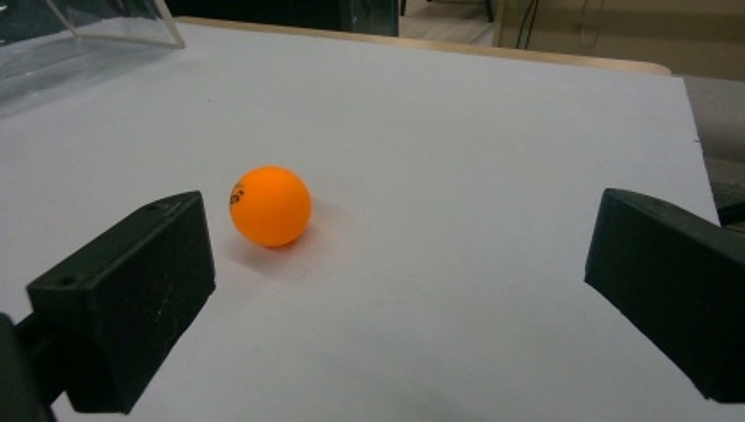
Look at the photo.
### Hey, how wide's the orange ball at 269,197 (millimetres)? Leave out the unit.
36

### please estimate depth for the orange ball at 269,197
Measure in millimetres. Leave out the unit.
176

